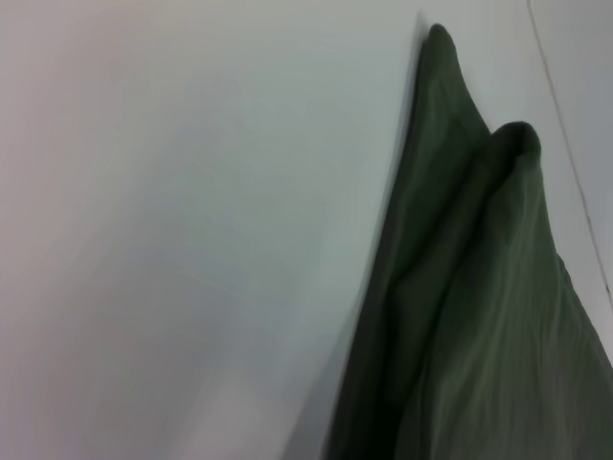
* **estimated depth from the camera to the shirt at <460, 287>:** 23.8 cm
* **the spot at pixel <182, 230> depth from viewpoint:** 14.4 cm
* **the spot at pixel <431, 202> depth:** 25.6 cm
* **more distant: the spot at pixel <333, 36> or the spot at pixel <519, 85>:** the spot at pixel <519, 85>
